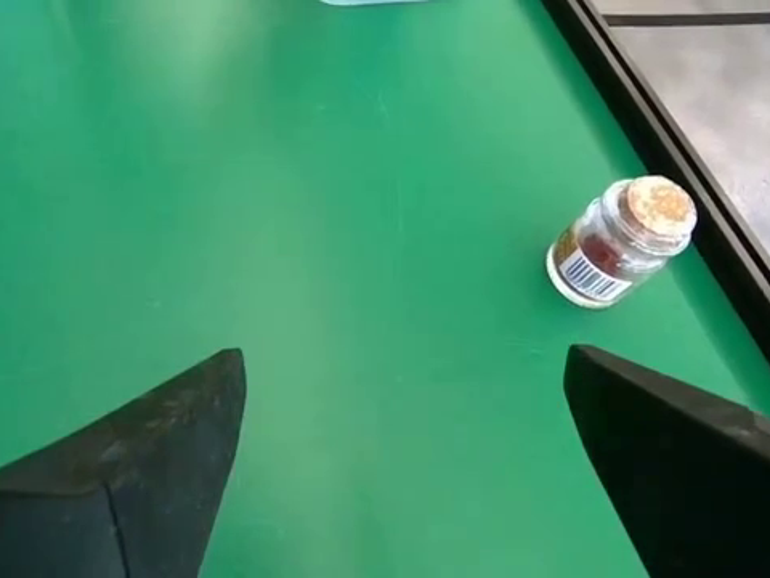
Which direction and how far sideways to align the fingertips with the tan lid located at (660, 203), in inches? right 4.5 in
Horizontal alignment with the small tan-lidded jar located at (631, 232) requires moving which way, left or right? right
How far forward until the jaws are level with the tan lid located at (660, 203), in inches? 4.5 in
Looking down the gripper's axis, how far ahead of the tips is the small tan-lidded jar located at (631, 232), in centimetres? 11.0 cm
